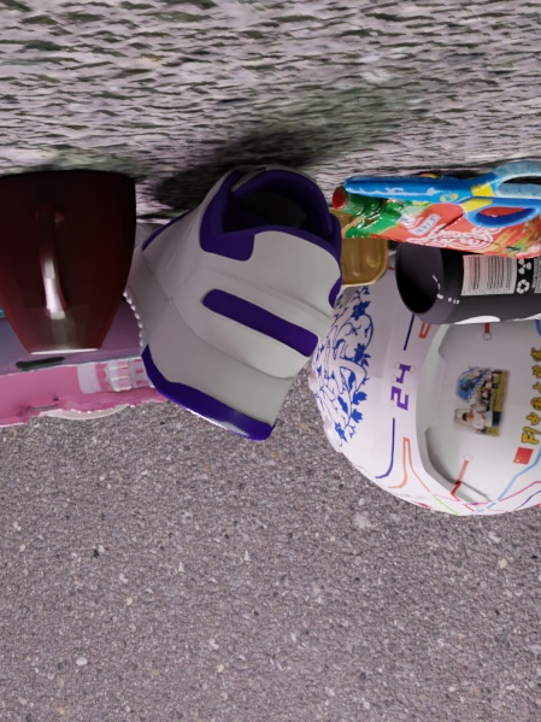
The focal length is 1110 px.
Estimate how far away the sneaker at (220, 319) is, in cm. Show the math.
Edges: (252, 167), (252, 439)
Physical size parallel to the image plane ≈ 14.6 cm
Size in the image = 439 - 167 = 272 px
Distance = focal length × physical size / size in the image = 1110 × 14.6 / 272 = 59.6 cm
